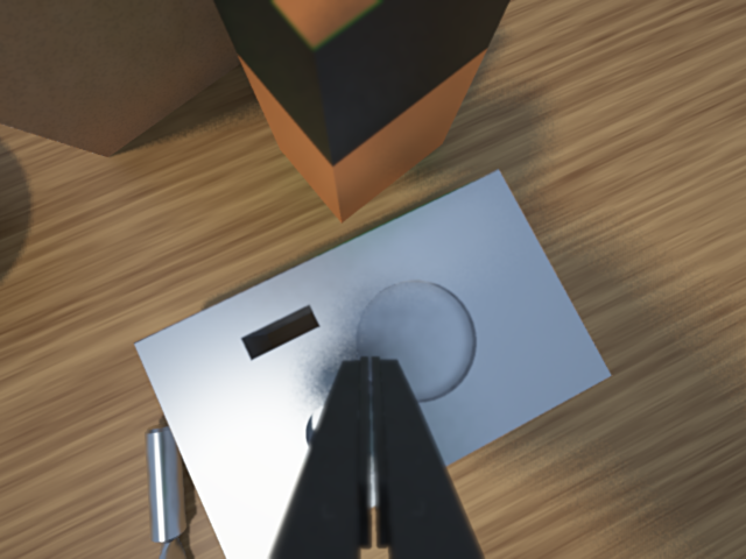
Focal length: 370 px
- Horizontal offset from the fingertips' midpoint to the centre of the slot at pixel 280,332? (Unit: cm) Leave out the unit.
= 2.7
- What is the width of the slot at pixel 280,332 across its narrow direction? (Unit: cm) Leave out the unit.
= 0.7
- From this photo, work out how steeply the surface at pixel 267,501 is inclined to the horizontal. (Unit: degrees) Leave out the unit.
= 0
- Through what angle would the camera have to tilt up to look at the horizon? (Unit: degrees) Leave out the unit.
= 83
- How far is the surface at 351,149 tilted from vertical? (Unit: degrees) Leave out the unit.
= 0
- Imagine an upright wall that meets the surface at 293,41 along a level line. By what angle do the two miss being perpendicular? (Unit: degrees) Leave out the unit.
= 90
